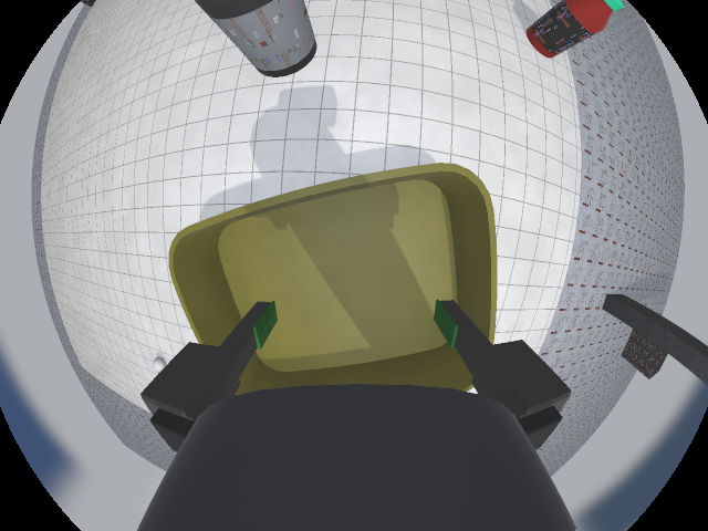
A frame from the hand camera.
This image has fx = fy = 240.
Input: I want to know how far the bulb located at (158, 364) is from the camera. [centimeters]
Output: Approx. 26.0 centimeters.
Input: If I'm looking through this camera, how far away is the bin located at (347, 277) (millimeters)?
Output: Approx. 231 millimeters.
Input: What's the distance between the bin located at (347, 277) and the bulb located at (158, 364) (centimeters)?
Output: Approx. 33.5 centimeters.
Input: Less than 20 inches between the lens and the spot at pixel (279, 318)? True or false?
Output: True.
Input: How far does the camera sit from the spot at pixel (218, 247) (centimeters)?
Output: Approx. 22.4 centimeters.
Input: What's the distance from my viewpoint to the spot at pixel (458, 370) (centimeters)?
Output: Approx. 20.6 centimeters.
